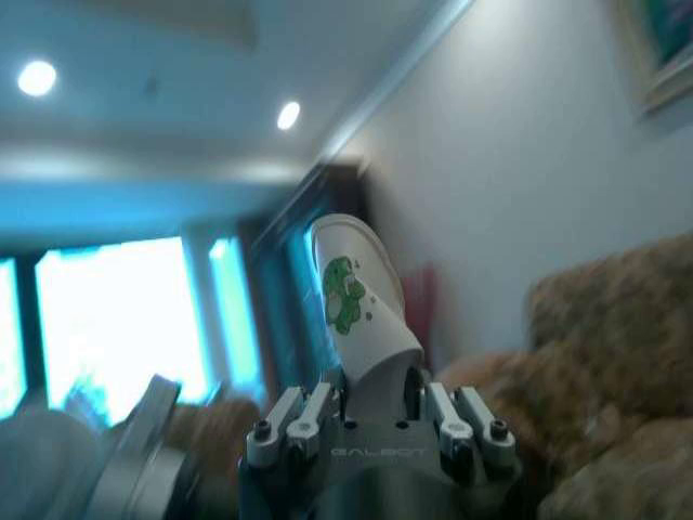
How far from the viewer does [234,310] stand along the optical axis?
3.899 m

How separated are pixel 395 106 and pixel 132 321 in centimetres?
285.1

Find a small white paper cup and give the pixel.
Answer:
(357,298)

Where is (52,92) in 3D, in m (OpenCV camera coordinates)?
(-1.853, -0.815, 2.174)

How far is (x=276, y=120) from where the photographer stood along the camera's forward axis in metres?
3.055

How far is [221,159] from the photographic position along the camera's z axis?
3.010 meters

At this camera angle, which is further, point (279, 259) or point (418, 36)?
point (279, 259)

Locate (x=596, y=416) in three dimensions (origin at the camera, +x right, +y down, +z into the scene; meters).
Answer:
(0.904, 0.411, 1.279)

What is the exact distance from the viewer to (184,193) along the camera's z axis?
297.1cm

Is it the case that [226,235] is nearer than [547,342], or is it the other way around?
[547,342]

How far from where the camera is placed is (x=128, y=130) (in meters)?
2.634

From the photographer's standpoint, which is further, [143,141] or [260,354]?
[260,354]

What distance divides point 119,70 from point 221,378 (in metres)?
2.322

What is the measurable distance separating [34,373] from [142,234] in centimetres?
121.6

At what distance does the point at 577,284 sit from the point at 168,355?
3.463 m

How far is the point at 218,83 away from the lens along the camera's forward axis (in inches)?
98.75

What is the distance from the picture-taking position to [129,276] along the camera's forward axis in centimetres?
341.8

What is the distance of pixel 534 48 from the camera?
6.259ft
